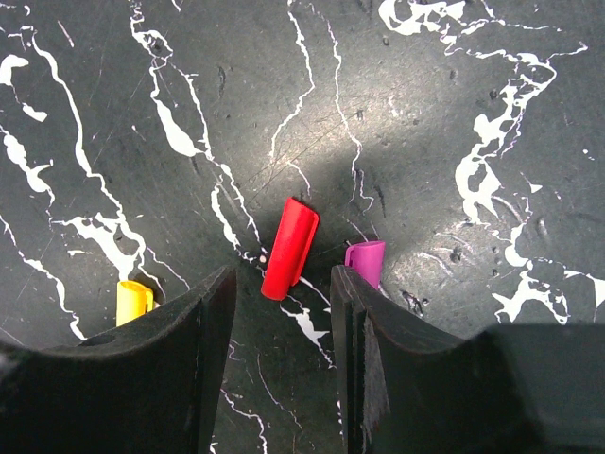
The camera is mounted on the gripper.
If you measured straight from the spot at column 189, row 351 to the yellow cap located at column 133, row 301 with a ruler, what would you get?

3.5 inches

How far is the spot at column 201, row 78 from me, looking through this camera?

5.9 inches

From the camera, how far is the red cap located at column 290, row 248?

5.9 inches

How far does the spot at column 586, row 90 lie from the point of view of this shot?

5.5 inches

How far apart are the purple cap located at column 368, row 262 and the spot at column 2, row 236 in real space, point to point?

6.6 inches

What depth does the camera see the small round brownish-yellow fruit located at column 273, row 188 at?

not in this picture

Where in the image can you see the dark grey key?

no dark grey key visible

